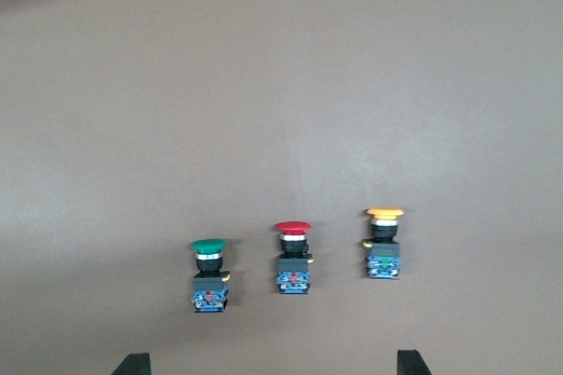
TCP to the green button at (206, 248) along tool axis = 28.8 centimeters.
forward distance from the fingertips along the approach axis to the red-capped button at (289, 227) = 29.2 centimeters.
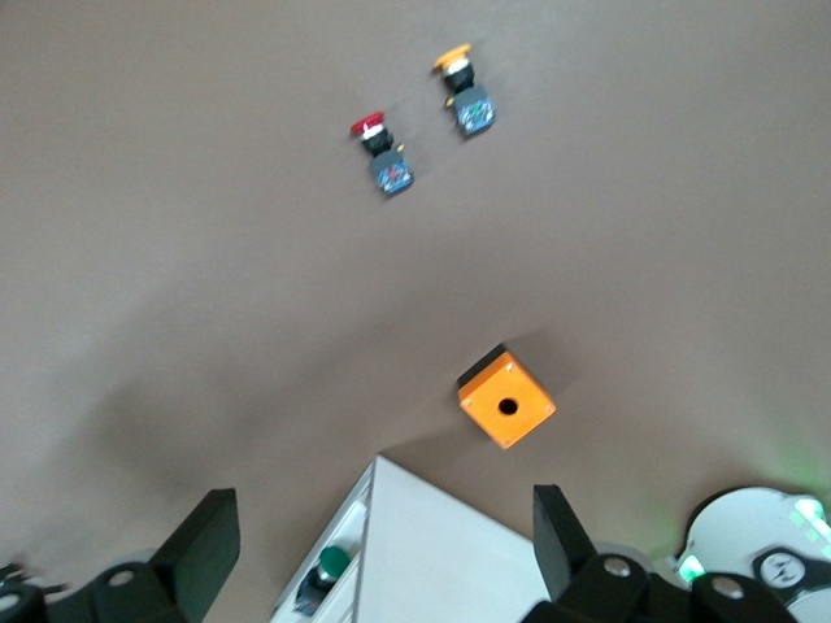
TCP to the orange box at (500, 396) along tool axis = 36.5 centimeters.
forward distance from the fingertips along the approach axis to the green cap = 35.7 centimeters.
